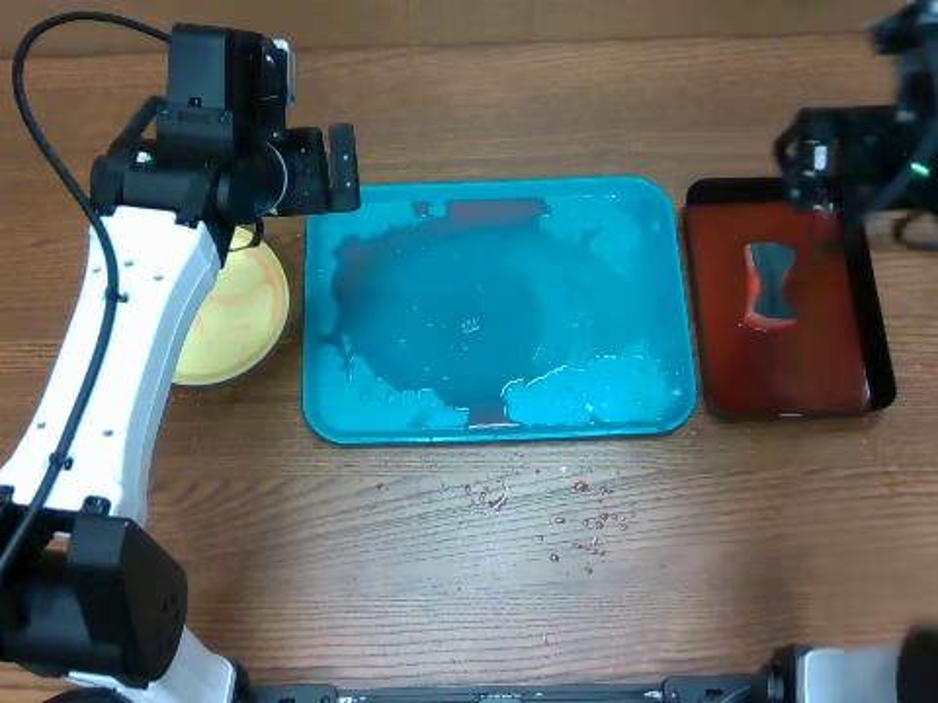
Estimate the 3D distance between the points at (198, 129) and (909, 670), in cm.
52.1
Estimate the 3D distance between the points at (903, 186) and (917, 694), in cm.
29.6
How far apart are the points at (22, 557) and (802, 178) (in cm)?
52.2
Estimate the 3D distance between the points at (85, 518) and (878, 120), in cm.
50.9
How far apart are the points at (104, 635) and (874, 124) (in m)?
0.530
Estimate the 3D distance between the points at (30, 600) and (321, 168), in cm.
37.2
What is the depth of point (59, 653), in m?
0.458
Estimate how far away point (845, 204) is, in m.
0.572
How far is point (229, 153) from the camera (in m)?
0.542
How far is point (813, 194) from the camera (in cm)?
58.9
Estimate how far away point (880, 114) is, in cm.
55.7
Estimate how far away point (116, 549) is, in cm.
41.0
